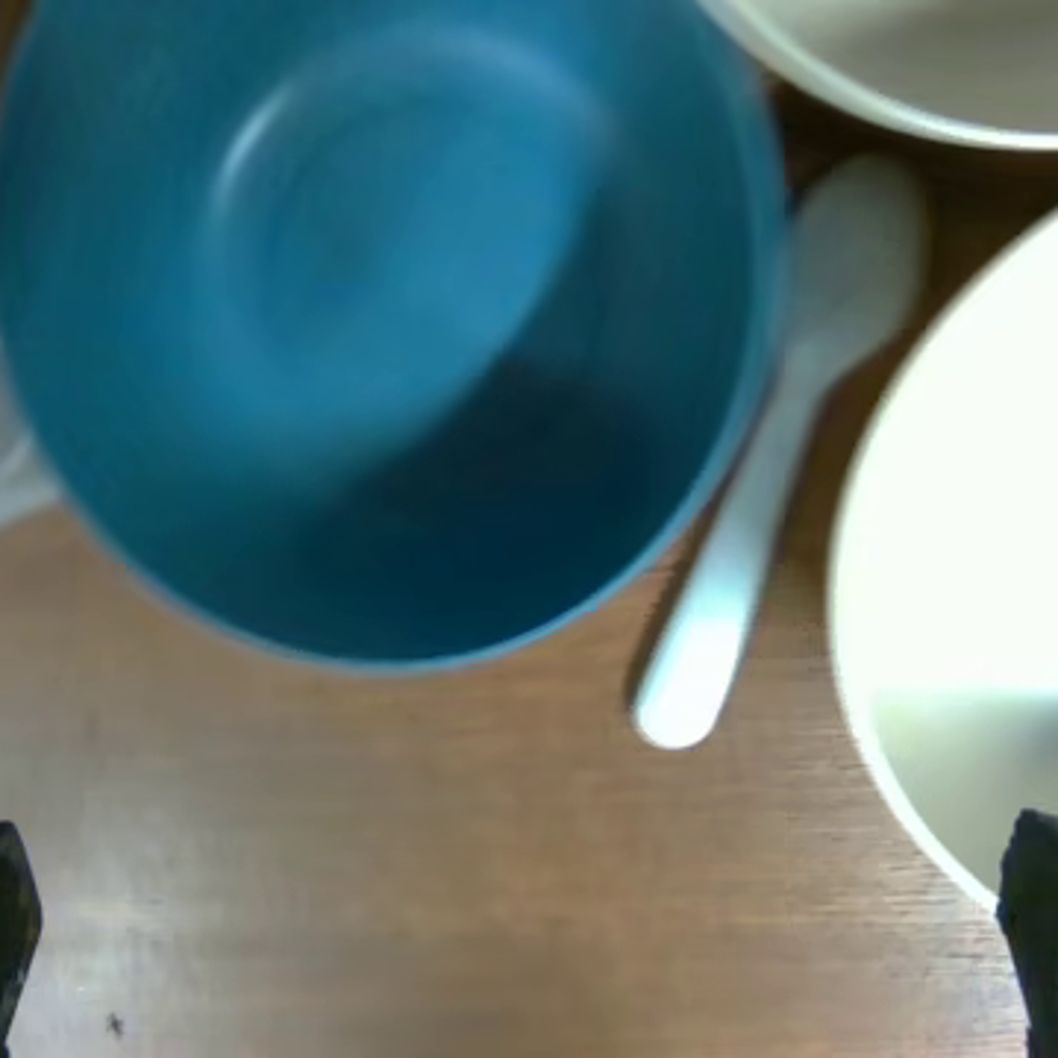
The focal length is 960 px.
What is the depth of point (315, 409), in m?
0.264
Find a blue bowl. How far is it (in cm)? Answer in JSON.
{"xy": [389, 221], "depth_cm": 24.9}
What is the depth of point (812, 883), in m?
0.267
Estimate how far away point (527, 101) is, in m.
0.233
